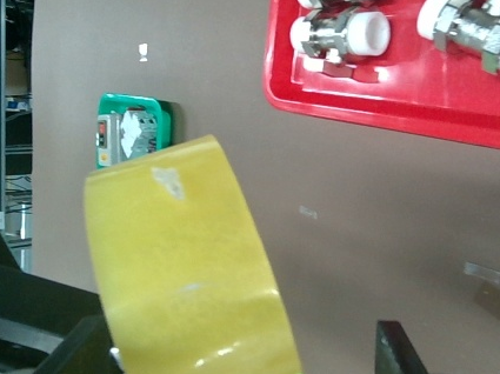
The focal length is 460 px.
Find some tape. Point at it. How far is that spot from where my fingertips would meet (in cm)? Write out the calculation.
Where the fingertips would meet: pixel (247, 329), depth ≈ 16.4 cm
Tape: pixel (199, 326), depth ≈ 12.7 cm
Forward = object depth − fingertip depth = 12.7 − 16.4 = -3.7 cm
Right of the fingertips ≈ -1.1 cm
Down from the fingertips ≈ -1.4 cm
Straight-line distance = √(forward² + right² + down²) = √((-3.7)² + (-1.1)² + (-1.4)²) = 4.1 cm
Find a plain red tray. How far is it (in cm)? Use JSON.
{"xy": [430, 92], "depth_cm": 42.0}
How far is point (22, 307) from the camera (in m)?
0.212
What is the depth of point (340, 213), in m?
0.513
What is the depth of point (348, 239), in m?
0.506
